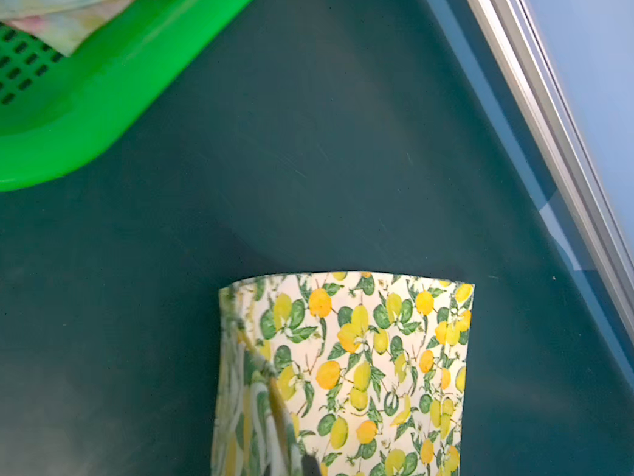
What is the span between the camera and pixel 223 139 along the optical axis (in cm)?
28.4

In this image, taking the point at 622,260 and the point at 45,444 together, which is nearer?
the point at 45,444

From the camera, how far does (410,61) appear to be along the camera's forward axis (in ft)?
1.309

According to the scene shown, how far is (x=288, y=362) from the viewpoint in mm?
310

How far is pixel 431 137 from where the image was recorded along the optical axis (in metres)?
0.419

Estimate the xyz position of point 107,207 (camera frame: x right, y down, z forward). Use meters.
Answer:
(-0.128, -0.017, 0.239)

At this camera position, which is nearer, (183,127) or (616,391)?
(183,127)

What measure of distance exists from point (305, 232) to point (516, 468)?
41.3 centimetres

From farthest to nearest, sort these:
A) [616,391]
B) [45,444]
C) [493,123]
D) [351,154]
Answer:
1. [616,391]
2. [493,123]
3. [351,154]
4. [45,444]

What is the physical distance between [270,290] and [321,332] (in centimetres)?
5.9

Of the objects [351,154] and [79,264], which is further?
[351,154]

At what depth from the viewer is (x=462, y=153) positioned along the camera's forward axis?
450mm

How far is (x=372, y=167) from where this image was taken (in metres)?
0.370

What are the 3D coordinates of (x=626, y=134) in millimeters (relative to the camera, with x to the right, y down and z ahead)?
(307, -97, 426)

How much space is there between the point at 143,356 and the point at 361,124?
24.5cm

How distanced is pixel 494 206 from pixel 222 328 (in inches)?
13.82

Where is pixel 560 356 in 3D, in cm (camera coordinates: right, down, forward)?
(32.9, 15.0, 58.6)

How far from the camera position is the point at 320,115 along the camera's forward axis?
1.097 feet

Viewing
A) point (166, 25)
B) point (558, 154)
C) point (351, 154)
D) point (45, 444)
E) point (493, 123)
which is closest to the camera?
point (166, 25)

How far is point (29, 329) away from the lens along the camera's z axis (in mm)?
217

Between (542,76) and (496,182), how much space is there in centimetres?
13.7

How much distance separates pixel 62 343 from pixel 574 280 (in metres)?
0.637

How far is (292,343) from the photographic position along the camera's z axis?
31.1 cm
